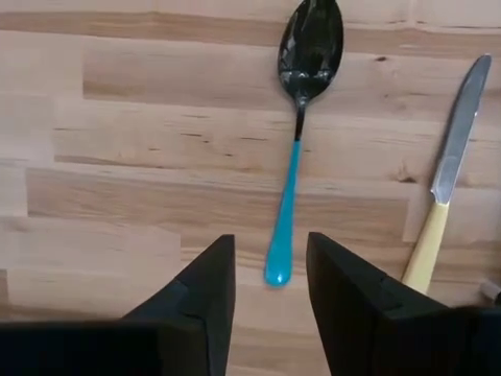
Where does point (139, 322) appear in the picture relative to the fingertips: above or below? below
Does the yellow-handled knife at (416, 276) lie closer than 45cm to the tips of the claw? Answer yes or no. yes
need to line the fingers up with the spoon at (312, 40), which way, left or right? right
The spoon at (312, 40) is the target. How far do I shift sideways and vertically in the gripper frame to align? right: 3.6cm, up: 7.0cm
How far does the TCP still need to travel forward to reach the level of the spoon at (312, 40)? about 14.3cm
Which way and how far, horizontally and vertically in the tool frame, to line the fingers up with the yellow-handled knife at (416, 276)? right: 12.4cm, down: 9.6cm
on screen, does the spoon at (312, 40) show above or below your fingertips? above
